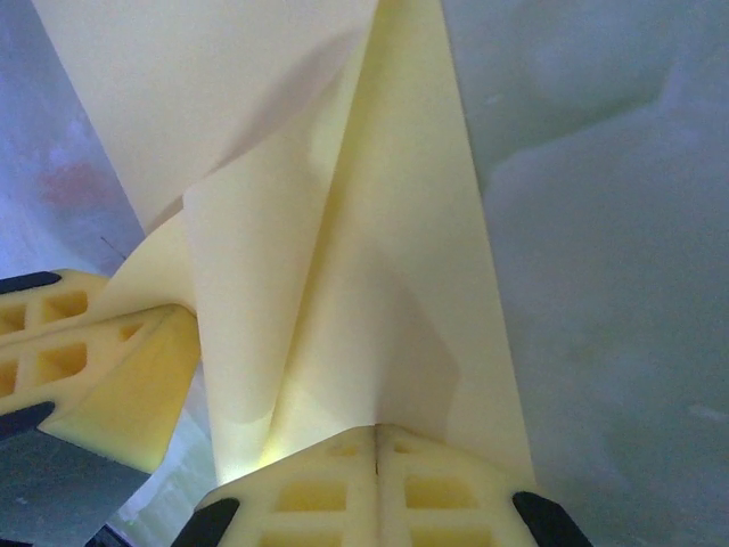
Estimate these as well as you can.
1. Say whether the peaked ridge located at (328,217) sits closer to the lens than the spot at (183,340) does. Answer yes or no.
Yes
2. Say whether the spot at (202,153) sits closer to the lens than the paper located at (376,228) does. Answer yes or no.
No
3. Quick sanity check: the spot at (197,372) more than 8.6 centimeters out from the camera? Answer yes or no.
Yes
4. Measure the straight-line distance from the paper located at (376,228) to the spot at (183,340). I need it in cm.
roughly 6.8 centimeters
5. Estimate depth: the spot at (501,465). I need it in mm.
Around 76 millimeters.
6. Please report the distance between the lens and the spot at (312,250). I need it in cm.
Looks like 8.3 centimeters.
